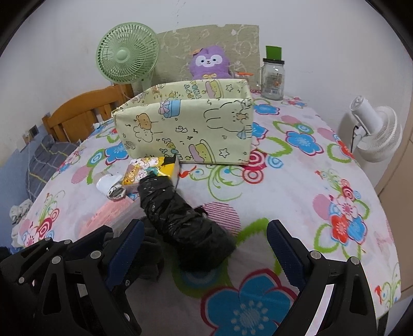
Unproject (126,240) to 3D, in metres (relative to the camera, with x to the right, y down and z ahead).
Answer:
(-0.047, 0.038, 0.082)

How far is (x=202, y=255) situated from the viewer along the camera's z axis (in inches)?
4.54

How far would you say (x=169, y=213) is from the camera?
12.7 cm

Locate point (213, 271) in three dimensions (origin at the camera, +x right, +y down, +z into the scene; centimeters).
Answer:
(0.7, 8.7, 12.8)

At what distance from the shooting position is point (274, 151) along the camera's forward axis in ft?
0.80

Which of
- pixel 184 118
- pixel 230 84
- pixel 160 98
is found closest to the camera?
pixel 184 118

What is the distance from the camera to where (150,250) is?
11.3 centimetres

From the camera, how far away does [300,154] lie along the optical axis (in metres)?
0.23

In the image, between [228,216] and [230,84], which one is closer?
[228,216]

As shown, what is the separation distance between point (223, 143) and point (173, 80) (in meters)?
0.55

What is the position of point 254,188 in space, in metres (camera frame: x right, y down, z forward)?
(0.062, 0.014, 0.194)

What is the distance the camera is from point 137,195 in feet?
0.67

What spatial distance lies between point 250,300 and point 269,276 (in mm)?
28

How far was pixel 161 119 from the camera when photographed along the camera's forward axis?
185 millimetres

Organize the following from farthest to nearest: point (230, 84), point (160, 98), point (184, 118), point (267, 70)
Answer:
point (267, 70)
point (160, 98)
point (230, 84)
point (184, 118)

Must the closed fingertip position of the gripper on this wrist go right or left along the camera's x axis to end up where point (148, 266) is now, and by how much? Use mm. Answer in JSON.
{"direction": "left", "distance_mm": 46}

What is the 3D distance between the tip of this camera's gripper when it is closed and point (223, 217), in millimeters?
45

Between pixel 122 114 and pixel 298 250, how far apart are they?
0.24 meters

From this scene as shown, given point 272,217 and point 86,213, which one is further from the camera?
point 86,213

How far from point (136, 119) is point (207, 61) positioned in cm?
40.4

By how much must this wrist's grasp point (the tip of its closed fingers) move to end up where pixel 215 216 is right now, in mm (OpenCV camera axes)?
(10, 7, 42)

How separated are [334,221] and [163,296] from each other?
205 mm

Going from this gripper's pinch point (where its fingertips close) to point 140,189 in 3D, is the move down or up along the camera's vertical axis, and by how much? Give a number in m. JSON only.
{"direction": "up", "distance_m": 0.025}

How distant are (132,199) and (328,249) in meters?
0.25

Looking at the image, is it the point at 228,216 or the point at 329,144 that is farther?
the point at 329,144

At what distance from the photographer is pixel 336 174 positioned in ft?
0.63

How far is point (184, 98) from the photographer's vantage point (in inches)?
11.86
